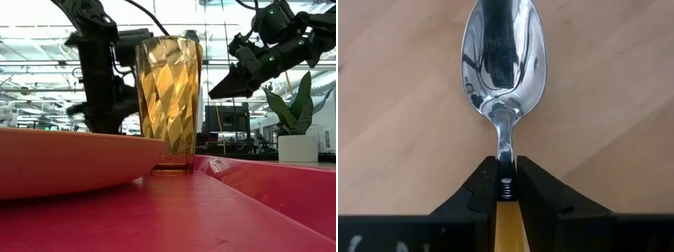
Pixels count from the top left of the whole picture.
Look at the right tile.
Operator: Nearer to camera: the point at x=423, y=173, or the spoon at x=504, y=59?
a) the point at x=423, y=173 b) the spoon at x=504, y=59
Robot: b
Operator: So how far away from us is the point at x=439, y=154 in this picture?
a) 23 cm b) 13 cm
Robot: b
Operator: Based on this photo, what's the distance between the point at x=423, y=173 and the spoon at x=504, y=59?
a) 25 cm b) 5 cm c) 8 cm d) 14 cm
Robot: c
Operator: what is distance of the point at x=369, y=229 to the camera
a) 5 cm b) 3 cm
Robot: b
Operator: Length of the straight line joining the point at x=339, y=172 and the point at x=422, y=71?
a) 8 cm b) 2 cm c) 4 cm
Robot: a
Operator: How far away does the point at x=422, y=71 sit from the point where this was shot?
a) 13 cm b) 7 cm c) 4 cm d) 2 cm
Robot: a
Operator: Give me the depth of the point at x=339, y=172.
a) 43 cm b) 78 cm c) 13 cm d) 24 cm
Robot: c
